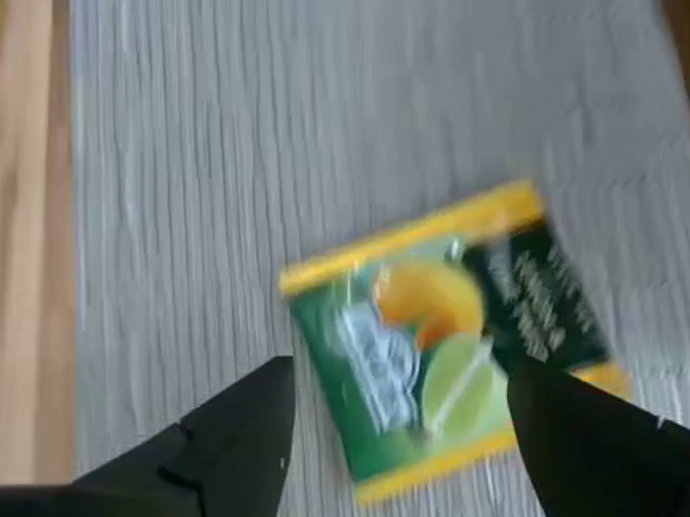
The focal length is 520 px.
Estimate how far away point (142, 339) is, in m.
0.143
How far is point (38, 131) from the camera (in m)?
0.154
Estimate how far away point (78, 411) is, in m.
0.140
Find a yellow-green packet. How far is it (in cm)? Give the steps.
Pixel: (450, 296)
Endpoints: (323, 388), (580, 289)
Size in pixels = sqrt((580 - 323)^2 + (388 - 289)^2) = 275 px
Actual size ≈ 7.3 cm
Depth = focal length * actual size / size in pixels = 520 * 7.3 / 275 = 13.8 cm
